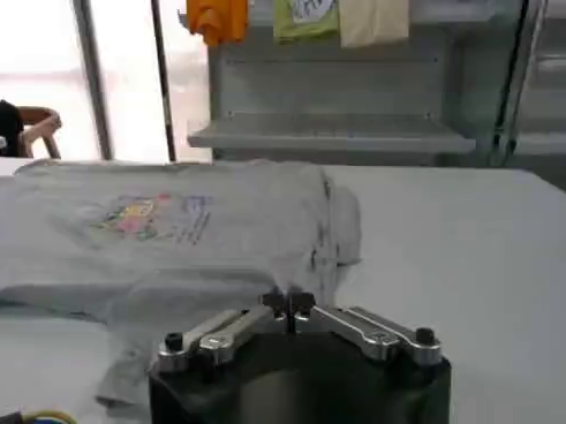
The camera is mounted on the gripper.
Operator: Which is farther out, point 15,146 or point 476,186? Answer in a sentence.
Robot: Given point 15,146 and point 476,186, the farther one from the lens is point 15,146.
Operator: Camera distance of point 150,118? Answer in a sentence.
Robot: From the viewpoint of this photo, point 150,118 is 1.89 metres away.
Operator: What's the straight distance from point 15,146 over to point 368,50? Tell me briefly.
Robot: Straight-line distance, point 15,146 to point 368,50: 1.64 metres.
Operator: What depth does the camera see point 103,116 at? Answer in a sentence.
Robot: Point 103,116 has a depth from the camera of 1.93 metres.
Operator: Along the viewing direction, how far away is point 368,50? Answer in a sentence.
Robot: Along the camera's viewing axis, point 368,50 is 1.43 metres out.
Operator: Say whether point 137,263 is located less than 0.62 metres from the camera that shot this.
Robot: yep
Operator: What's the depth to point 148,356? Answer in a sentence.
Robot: The range from the camera to point 148,356 is 0.26 metres.
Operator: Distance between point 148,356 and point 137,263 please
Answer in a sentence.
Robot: The 3D distance between point 148,356 and point 137,263 comes to 0.14 metres.
